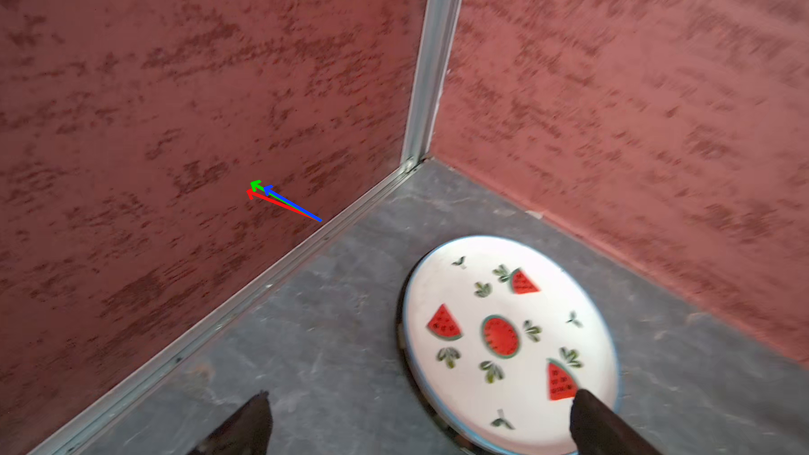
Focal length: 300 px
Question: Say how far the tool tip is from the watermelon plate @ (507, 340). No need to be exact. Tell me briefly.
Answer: approx 22 centimetres

